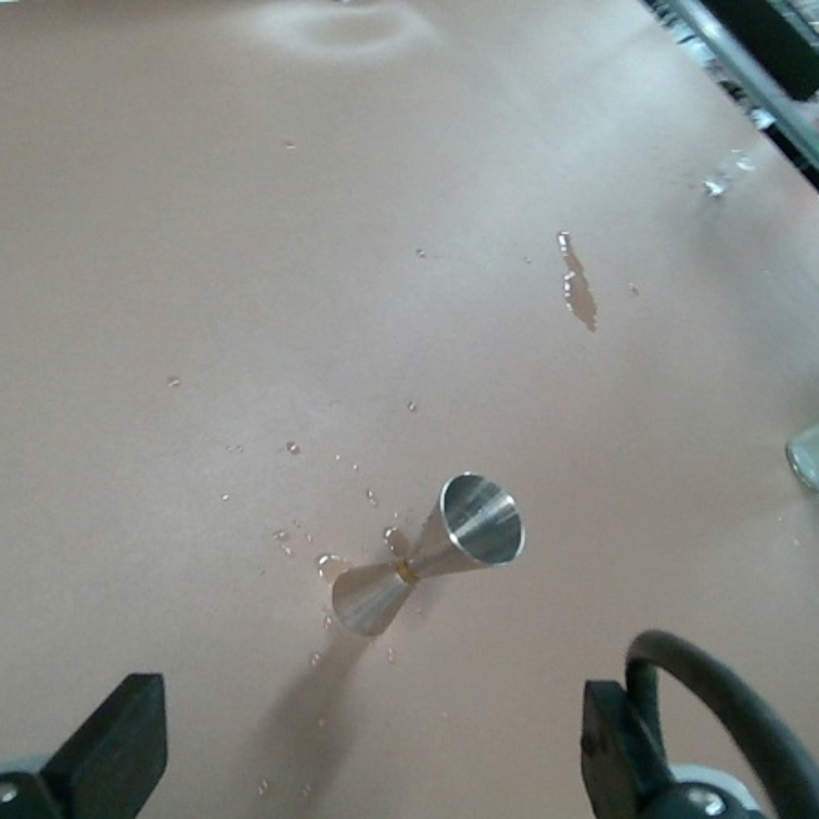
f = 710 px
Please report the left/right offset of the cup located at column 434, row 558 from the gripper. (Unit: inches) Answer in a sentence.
The horizontal offset in the image from the tool tip to the cup located at column 434, row 558 is 0.7 in to the right.
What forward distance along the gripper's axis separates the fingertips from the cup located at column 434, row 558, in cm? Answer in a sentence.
Along the tool axis, the cup located at column 434, row 558 sits beyond the tool tip by 17.6 cm.
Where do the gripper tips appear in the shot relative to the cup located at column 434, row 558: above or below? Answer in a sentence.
In the shot, the gripper tips are below the cup located at column 434, row 558.
